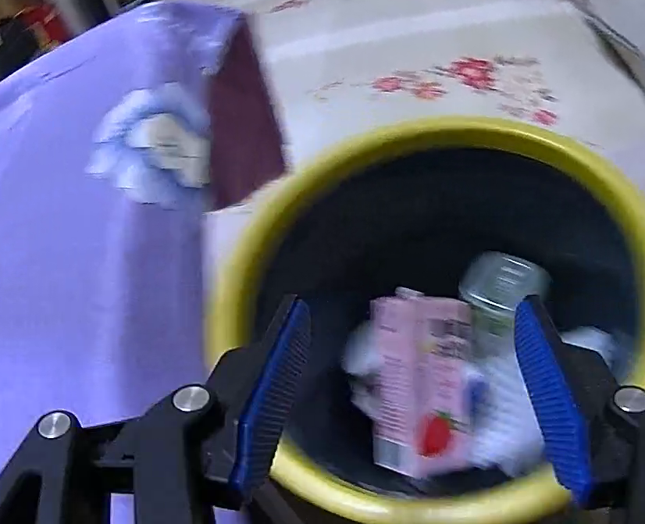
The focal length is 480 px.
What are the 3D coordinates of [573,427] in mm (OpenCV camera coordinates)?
(41, 30, 70)

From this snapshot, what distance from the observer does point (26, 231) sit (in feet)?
0.899

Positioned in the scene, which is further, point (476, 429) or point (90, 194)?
point (476, 429)

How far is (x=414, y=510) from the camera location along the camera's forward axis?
163 millimetres

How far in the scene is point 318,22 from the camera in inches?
57.36

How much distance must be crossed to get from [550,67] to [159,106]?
100.3 cm

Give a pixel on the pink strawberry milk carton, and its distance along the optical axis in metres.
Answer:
(415, 380), 0.294 metres

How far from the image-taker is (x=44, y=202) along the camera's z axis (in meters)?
0.285

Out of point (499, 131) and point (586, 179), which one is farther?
point (499, 131)

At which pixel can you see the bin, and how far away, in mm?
(336, 482), 181 mm

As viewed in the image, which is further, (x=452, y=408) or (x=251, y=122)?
(x=251, y=122)

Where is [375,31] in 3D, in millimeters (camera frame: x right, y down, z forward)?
(142, -683, 1311)

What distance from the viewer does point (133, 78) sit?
340 mm

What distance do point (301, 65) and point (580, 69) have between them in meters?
0.771

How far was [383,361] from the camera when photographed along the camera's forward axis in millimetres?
315

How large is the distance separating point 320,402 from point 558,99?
894 mm

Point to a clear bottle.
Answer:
[500,294]

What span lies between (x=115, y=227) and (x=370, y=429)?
231 mm

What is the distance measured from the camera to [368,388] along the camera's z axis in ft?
1.117

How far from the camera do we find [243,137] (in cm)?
56.6
